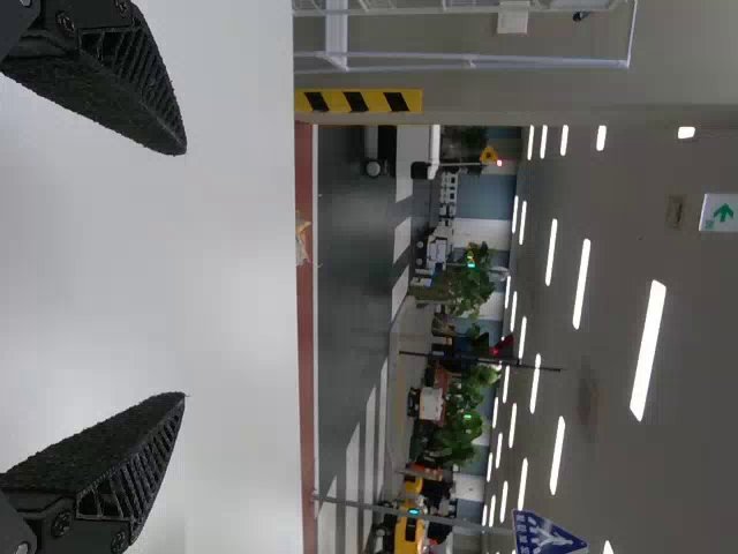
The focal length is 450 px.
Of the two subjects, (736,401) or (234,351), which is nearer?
(234,351)

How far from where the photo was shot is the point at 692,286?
3316 mm

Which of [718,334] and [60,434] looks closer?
[60,434]

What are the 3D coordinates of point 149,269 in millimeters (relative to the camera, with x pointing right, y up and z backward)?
(-165, 2, -340)

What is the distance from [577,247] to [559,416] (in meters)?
2.59

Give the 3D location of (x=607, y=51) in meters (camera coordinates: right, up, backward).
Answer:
(0.954, 0.884, -1.792)

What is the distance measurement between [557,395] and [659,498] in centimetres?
360.9

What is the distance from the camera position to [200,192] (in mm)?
395

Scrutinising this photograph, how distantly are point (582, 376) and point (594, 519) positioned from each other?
1.70 metres

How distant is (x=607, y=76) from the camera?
181.9 cm

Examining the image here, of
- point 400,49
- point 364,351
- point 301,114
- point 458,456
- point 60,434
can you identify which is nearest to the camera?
point 60,434

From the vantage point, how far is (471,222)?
12529 millimetres

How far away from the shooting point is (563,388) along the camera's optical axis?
22.355 ft

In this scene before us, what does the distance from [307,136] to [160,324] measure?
8.979ft

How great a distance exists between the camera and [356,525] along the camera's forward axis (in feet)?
18.09

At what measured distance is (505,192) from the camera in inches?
478.95

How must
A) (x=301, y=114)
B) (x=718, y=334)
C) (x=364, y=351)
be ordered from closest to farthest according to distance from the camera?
1. (x=301, y=114)
2. (x=718, y=334)
3. (x=364, y=351)

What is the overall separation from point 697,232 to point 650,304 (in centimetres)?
85.5

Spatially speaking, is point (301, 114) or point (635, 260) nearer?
point (301, 114)

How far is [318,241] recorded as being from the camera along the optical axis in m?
3.35

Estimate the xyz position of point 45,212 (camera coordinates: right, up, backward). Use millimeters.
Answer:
(-180, 33, -251)

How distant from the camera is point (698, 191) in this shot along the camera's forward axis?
330.0cm

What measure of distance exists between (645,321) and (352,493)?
11.536ft
